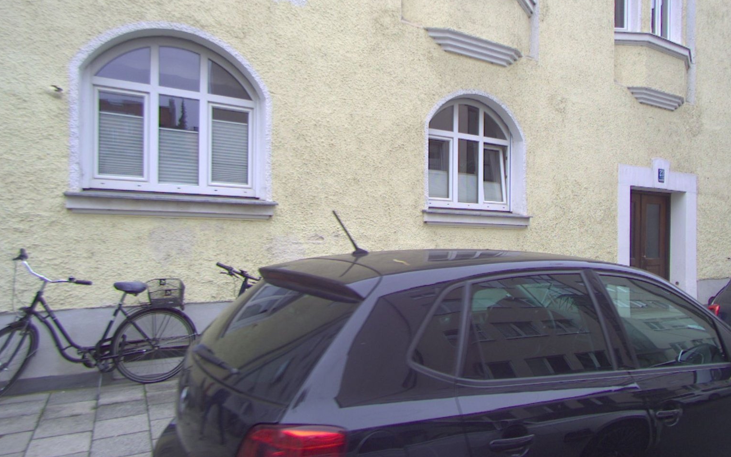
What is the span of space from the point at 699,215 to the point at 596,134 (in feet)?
11.2

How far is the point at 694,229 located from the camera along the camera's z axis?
9.13 m

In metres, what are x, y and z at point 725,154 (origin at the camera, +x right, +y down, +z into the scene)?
(7.76, -1.53, 9.73)

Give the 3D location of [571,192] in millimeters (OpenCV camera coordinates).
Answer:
(3356, -567, 7491)

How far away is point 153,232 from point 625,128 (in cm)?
767

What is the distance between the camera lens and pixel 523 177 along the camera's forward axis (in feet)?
23.1

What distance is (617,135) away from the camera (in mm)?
8037

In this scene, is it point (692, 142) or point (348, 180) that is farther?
point (692, 142)

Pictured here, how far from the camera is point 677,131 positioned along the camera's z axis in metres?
8.88

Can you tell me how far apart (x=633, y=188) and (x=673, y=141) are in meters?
1.32

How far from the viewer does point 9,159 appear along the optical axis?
429cm

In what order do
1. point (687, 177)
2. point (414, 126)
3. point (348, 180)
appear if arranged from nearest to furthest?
1. point (348, 180)
2. point (414, 126)
3. point (687, 177)

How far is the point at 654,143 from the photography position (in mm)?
8545

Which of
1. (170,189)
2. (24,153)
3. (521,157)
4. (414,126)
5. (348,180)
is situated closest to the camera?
(24,153)

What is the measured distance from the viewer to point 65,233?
4.46 meters

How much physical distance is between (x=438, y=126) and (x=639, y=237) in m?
5.04

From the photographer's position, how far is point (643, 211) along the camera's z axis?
31.8 feet

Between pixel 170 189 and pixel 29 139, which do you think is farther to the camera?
pixel 170 189

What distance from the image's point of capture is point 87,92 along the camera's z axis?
4772 mm

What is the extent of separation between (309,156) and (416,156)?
1458mm

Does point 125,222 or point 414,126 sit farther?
point 414,126

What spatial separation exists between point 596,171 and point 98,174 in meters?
7.16

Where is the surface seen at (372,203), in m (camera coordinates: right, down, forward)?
(0.10, -0.29, 5.86)
